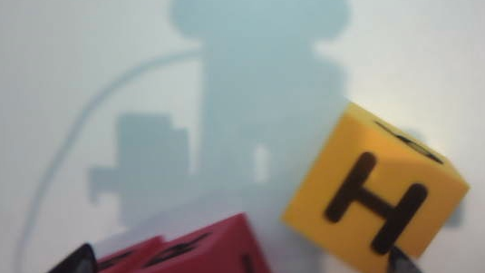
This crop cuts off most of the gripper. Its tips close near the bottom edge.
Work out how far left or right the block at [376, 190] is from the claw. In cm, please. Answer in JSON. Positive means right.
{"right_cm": 4.3}

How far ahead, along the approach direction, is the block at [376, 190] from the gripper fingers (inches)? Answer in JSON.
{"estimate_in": 1.9}

